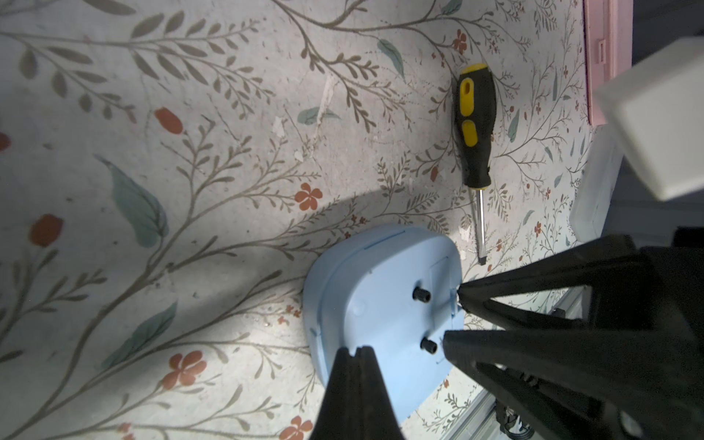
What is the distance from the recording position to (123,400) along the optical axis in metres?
0.091

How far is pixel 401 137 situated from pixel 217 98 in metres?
0.103

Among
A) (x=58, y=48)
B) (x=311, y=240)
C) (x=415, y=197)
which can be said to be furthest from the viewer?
(x=415, y=197)

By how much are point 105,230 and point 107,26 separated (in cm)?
6.2

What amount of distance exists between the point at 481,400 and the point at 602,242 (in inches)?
9.19

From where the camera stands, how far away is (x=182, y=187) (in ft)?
0.309

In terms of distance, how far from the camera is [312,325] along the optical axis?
0.379 feet

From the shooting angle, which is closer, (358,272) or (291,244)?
(358,272)

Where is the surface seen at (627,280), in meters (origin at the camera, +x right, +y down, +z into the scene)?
(0.117, 0.024, 0.104)

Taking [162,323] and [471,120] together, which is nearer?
[162,323]

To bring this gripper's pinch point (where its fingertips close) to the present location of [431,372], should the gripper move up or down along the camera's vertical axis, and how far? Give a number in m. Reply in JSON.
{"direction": "down", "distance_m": 0.025}

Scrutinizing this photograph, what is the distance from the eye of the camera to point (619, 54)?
1.041 feet

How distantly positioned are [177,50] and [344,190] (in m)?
0.087

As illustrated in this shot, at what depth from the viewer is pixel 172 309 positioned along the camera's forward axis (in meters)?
0.096

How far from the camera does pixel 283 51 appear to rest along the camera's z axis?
0.360ft

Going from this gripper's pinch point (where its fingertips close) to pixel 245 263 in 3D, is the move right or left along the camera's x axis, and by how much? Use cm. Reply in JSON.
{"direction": "left", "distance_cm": 4.7}

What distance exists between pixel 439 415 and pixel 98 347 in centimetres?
24.3

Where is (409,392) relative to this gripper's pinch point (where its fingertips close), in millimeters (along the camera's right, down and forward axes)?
(28, 28, 25)

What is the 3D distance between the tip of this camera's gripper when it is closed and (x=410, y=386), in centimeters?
4.5

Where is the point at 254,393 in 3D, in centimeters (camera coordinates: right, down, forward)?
(-4.7, 7.8, 11.9)

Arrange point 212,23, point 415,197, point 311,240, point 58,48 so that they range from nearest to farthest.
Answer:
point 58,48, point 212,23, point 311,240, point 415,197

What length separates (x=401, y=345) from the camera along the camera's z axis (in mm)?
113

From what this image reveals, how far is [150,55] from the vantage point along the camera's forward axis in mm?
85

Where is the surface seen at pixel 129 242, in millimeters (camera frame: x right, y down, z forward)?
(-78, 8, 87)

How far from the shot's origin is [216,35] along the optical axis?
0.312 ft

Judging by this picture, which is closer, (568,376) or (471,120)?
(568,376)

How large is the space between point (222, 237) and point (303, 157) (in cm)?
5.0
